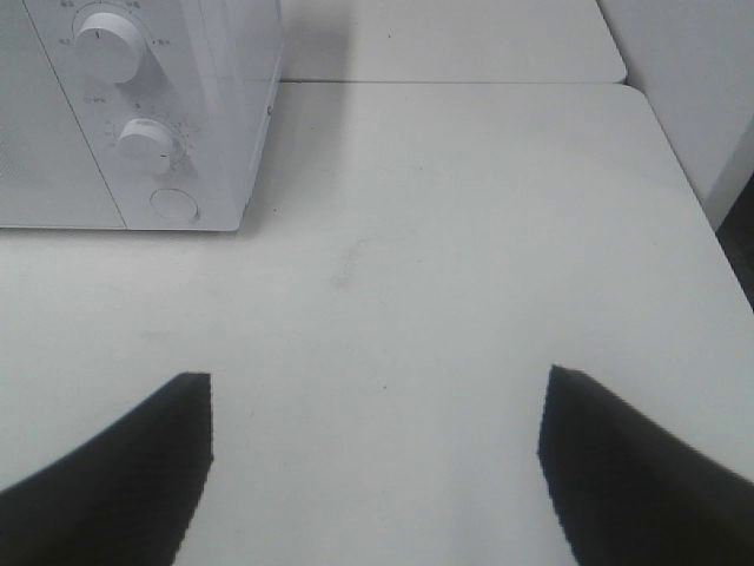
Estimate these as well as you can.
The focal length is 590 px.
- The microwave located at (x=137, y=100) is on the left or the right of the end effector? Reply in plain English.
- The microwave located at (x=137, y=100) is positioned to the gripper's left.
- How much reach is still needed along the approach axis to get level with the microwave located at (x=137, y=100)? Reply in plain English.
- Looking down the gripper's axis, the fingertips are behind the microwave located at (x=137, y=100) by 30.7cm.
